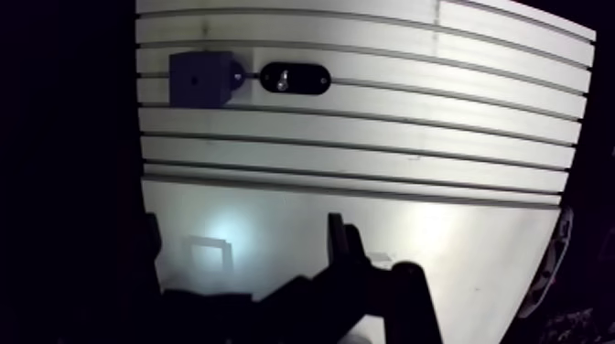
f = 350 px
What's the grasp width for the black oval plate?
about 4.5cm
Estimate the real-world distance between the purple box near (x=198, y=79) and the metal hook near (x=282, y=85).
about 11.5cm
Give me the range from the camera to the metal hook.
about 46.6cm
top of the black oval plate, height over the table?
about 4.9cm
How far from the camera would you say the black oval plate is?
about 49.6cm
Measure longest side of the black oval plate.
about 10.3cm
